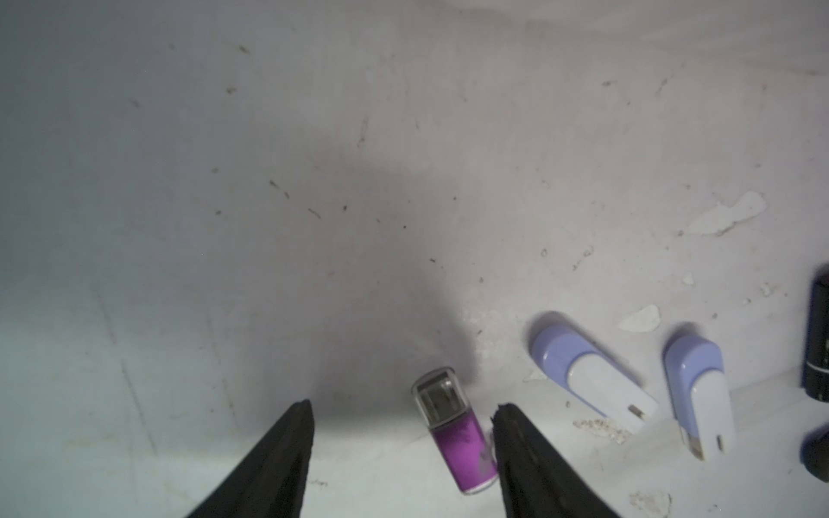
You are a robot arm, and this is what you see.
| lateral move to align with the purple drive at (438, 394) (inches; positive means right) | 0.4 |
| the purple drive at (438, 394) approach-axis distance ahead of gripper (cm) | 0.8 |
